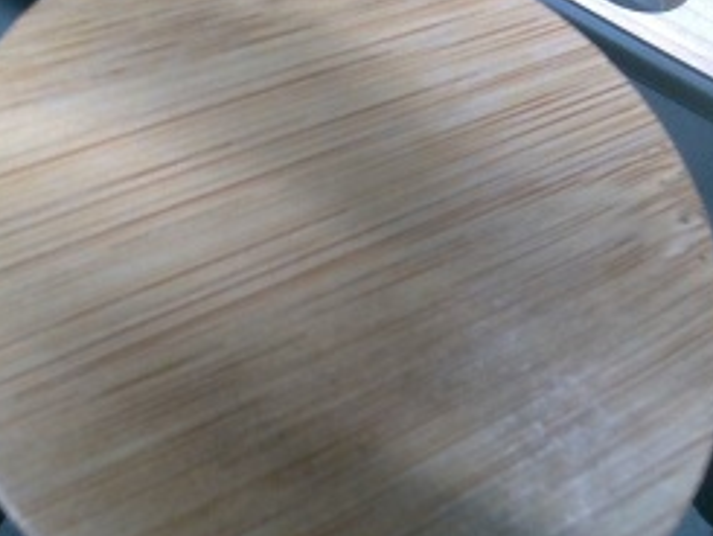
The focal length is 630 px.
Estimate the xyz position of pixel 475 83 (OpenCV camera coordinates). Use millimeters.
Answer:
(11, -17, 60)

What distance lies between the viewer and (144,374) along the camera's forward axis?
1.77 inches

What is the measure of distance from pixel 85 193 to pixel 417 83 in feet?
0.101

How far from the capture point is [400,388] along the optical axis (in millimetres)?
49

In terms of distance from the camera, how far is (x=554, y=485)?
0.163 feet

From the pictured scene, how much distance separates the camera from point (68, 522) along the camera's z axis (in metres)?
0.041

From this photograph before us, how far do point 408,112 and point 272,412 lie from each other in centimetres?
2.9

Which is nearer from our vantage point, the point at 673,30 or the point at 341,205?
the point at 341,205

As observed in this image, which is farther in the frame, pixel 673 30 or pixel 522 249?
pixel 673 30

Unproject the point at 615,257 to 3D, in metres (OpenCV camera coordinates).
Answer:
(0.022, -0.001, 0.057)

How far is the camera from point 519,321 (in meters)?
0.053

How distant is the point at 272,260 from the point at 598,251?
0.028 metres

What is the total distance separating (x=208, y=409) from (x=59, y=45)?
34mm

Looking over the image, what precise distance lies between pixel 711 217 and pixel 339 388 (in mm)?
162

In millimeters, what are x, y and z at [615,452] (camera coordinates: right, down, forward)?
(20, 14, 52)

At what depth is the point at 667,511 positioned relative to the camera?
2.02 inches

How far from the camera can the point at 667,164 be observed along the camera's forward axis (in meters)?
0.062

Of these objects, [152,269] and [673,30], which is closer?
[152,269]

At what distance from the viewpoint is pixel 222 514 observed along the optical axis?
0.043 metres

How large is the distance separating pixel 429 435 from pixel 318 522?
10 millimetres

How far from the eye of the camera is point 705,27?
227 millimetres
